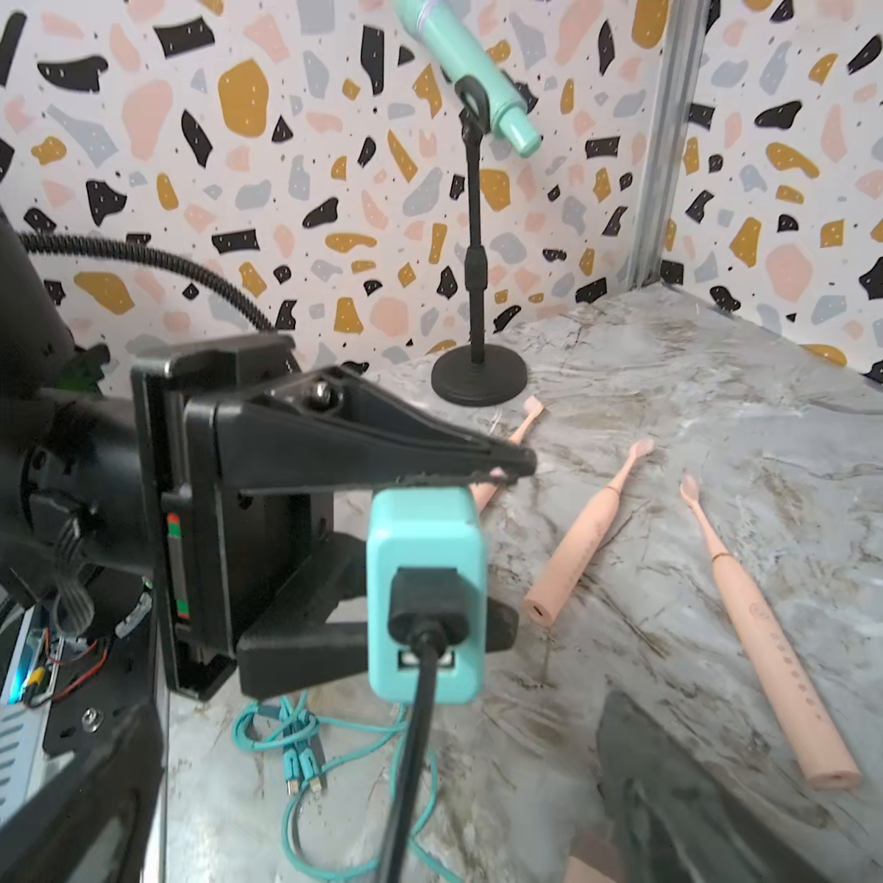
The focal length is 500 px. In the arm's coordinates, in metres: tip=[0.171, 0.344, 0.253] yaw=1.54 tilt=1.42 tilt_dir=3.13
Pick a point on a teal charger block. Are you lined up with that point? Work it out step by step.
Teal charger block: at (425, 532)
Going straight down, the gripper lands at: (394, 752)
Gap right in the image ~ 0.010 m
Gap up in the image ~ 0.026 m
Image right, in the arm's axes = (cos(yaw), sin(yaw)) = (cos(1.54), sin(1.54)) = (0.031, 1.000)
Image up, in the arm's axes = (-sin(yaw), cos(yaw)) = (-1.000, 0.031)
Move = gap right * image right + gap up * image up = 0.010 * (0.031, 1.000) + 0.026 * (-1.000, 0.031) = (-0.026, 0.011) m
New position = tip + move = (0.171, 0.344) + (-0.026, 0.011) = (0.145, 0.355) m
Distance to move = sqrt((-0.026)**2 + 0.011**2) = 0.028 m
Lined up (within 0.02 m)? 0.028 >= 0.02, so no
